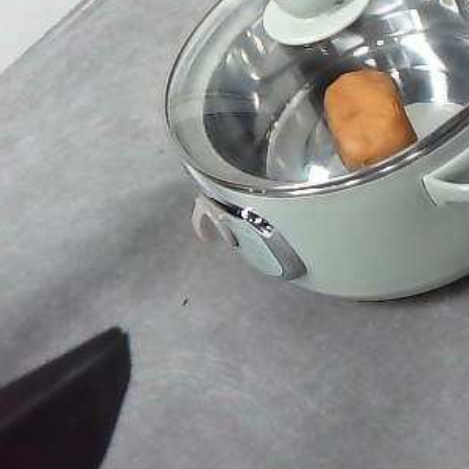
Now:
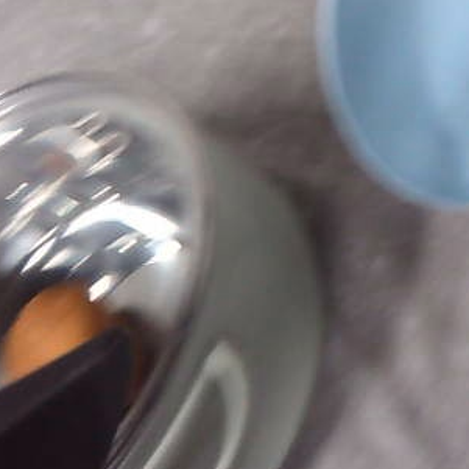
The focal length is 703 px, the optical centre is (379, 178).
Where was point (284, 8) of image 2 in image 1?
out of view
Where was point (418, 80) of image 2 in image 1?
out of view
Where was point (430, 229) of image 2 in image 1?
out of view
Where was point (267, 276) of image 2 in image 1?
out of view
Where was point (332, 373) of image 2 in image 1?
out of view
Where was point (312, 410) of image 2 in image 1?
out of view
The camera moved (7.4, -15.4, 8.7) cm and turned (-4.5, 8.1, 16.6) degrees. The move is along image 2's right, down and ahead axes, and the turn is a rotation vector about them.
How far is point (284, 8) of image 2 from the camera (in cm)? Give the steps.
Same point in image 1: out of view, so can't triangulate
Depth by eye: about 53.8 cm
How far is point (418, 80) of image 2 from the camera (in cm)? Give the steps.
Same point in image 1: out of view, so can't triangulate
Depth by eye: about 35.6 cm
